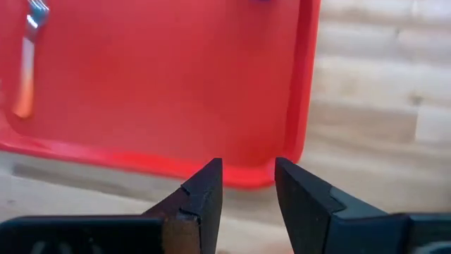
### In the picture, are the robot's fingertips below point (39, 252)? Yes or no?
No.

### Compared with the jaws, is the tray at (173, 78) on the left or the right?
Left.

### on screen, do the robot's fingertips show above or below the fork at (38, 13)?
Below.

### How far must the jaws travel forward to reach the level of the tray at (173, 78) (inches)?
8.6in.

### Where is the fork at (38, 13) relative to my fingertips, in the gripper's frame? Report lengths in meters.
0.297m left / 0.097m up / 0.280m forward.

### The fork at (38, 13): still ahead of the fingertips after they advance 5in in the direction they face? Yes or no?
Yes.

